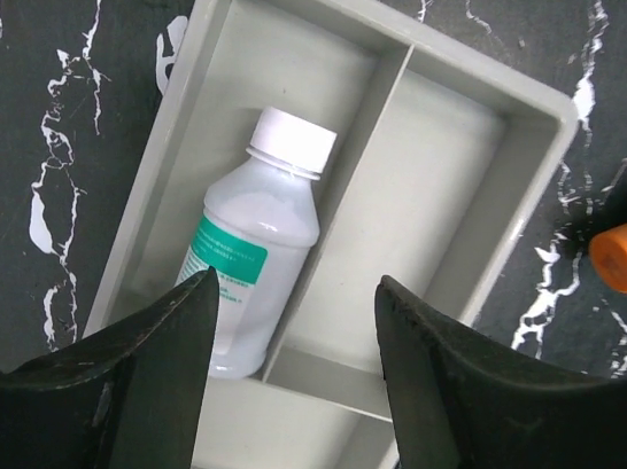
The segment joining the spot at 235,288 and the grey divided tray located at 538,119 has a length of 13.2 centimetres.
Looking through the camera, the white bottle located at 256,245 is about 15.4 centimetres away.
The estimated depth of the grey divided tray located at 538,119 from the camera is 17.6 centimetres.
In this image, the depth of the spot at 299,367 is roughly 20.4 centimetres.
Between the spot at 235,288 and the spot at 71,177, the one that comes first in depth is the spot at 235,288.
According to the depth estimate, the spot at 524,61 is 19.4 centimetres from the camera.
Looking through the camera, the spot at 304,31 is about 17.6 centimetres away.
